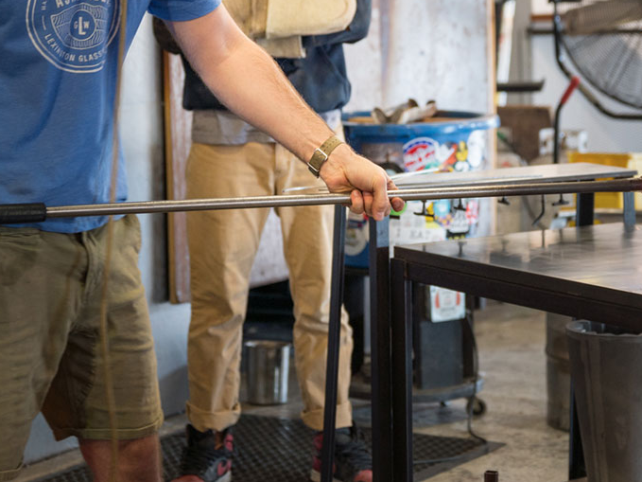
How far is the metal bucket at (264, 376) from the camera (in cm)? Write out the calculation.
Edge pixels: (267, 339), (267, 406)
Actual size ~ 21.2 cm
Size in pixels = 406 - 339 = 67 px
Focal length ~ 1380 px
Depth = focal length * actual size / size in pixels = 1380 * 21.2 / 67 = 436.7 cm
